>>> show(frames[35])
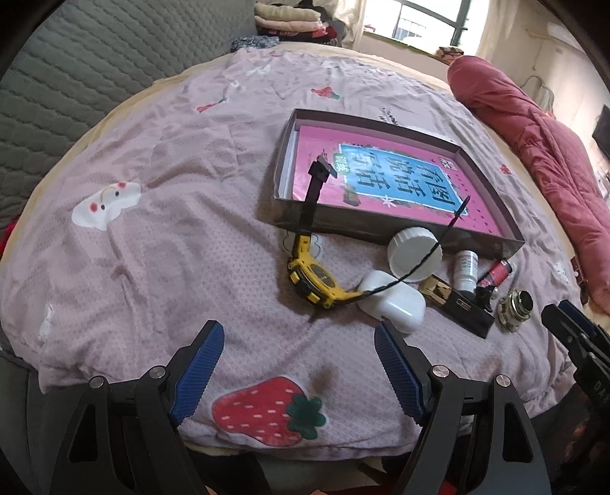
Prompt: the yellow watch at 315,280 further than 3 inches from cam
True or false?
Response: True

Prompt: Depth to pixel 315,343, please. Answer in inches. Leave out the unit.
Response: 6.1

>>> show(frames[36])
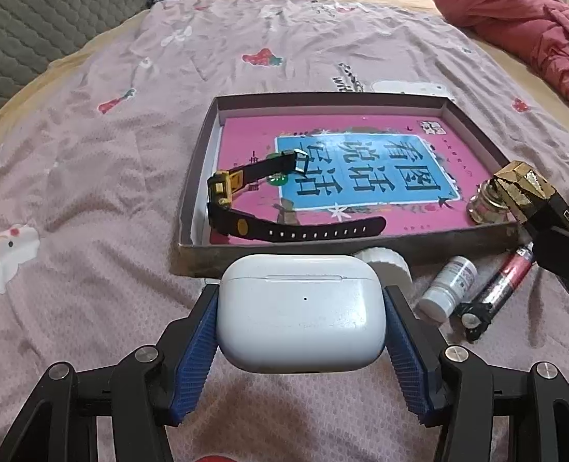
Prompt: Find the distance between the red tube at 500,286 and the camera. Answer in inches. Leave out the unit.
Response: 8.3

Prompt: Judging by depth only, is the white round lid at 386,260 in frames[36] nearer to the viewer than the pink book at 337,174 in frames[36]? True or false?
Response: True

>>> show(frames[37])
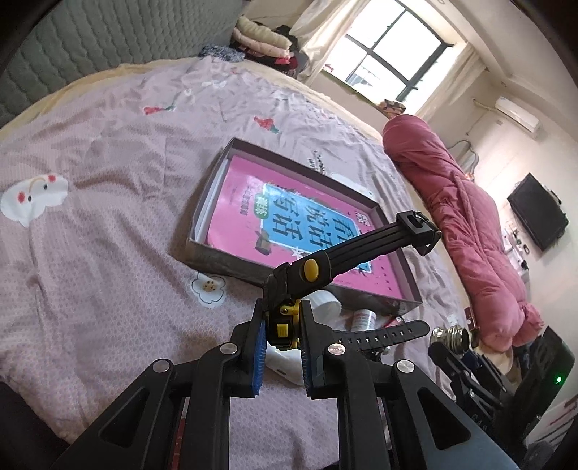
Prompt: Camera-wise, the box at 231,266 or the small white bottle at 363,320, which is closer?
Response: box

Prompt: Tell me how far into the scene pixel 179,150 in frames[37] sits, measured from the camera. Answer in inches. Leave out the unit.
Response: 10.5

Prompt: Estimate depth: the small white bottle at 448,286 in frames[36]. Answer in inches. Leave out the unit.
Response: 8.0

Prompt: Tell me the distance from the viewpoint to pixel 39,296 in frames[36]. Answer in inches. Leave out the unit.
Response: 7.6

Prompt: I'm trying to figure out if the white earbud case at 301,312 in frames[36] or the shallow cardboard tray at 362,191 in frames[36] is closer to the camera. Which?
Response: white earbud case

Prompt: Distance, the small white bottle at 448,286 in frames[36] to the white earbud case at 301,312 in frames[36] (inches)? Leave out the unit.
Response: 5.9

